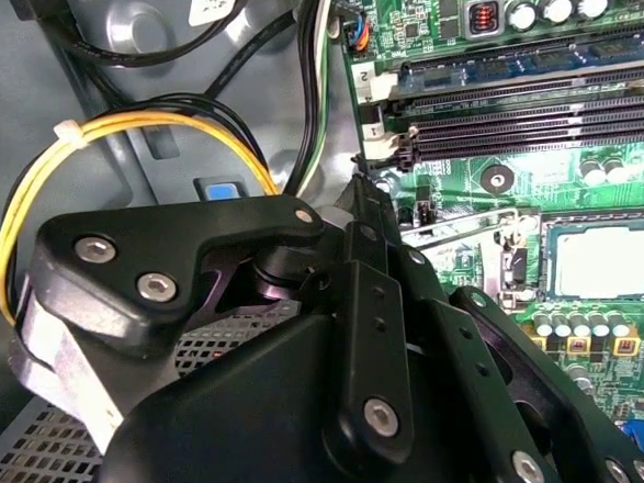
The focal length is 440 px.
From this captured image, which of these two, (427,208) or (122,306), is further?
(427,208)

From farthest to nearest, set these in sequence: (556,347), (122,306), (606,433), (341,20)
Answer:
(556,347) → (341,20) → (606,433) → (122,306)

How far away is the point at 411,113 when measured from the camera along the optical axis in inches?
6.05

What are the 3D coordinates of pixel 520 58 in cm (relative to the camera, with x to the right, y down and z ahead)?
(5.7, -5.3, 12.2)

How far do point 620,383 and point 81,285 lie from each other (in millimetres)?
236

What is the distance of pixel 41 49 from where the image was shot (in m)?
0.160

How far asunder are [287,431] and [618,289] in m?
0.163

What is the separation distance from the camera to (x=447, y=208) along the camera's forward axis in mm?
174

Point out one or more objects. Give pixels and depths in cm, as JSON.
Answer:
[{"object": "cpu", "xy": [605, 262], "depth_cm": 16.4}]

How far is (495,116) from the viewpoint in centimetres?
14.4

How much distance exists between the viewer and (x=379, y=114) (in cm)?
13.8

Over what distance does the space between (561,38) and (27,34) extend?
180 millimetres

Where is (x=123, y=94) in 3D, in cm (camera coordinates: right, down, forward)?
(-8.6, -6.3, 18.7)

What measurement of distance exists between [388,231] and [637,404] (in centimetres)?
17.7

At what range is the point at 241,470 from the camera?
0.185ft

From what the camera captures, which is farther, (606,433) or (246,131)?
(246,131)

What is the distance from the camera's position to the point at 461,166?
0.531 feet

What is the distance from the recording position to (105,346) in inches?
2.74
